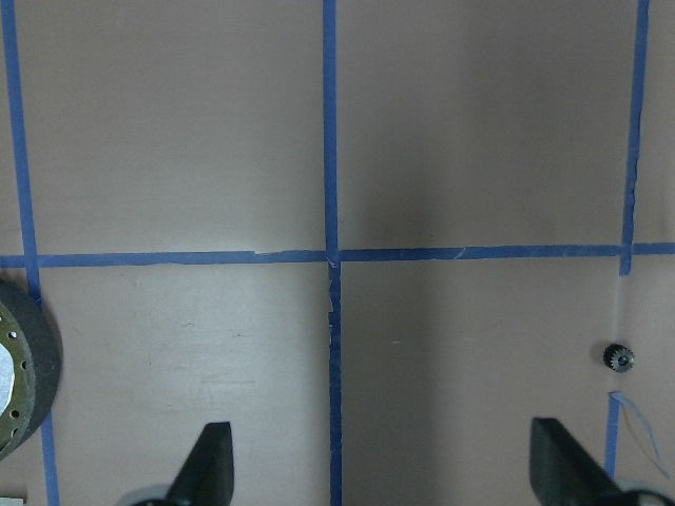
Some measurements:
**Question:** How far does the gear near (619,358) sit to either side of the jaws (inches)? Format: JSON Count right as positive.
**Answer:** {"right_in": 8.7}

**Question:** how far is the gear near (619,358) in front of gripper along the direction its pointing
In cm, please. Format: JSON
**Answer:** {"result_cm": 24.9}

